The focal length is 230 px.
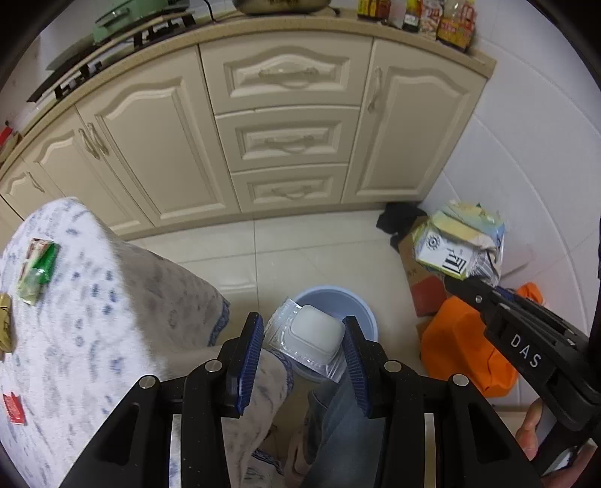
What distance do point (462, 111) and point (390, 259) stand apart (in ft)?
2.165

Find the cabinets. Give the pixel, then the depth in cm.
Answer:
(286, 139), 61.5 cm

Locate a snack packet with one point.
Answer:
(40, 272)

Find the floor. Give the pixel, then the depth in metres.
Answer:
(319, 240), 0.950 metres

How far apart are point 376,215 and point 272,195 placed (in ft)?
1.606

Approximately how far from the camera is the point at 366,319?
0.579m

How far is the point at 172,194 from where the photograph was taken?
2.400ft

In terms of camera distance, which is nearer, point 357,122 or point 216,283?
point 357,122

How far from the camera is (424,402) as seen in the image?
6.3 cm

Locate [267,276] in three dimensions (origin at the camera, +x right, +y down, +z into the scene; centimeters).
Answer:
(-12.6, 4.9, 87.9)

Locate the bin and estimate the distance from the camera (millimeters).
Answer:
[331, 300], 654 millimeters

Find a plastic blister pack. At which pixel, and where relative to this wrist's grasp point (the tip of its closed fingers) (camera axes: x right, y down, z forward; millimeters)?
(314, 340), offset (7, 7, -10)

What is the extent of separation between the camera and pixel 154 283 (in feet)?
0.591

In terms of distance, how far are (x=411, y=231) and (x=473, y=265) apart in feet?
2.438

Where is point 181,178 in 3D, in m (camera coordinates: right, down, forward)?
(-0.400, -0.284, 0.674)

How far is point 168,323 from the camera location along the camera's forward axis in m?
0.198

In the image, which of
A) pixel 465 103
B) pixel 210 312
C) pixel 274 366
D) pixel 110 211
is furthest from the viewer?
pixel 110 211

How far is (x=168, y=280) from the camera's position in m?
0.208

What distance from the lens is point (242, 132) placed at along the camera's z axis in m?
0.567

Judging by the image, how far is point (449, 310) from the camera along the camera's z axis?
0.481 metres

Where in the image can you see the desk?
(94, 300)

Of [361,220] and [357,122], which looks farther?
[361,220]

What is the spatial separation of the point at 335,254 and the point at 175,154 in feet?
2.267
